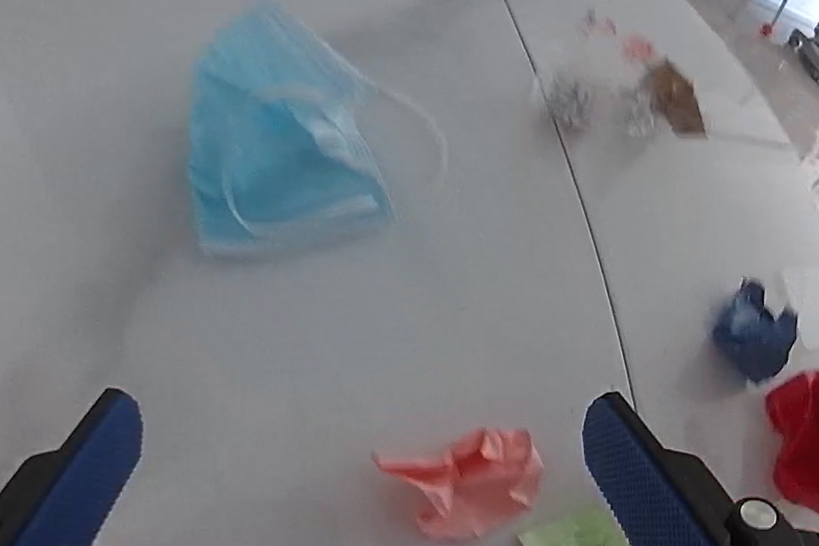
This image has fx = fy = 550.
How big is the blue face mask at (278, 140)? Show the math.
Actual size: about 10.1 cm
Edge pixels: (255, 8), (297, 243)
Size in the image = sqrt((297 - 255)^2 + (243 - 8)^2) = 239 px
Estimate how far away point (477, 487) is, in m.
0.182
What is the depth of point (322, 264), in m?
0.230
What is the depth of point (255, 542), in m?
0.174
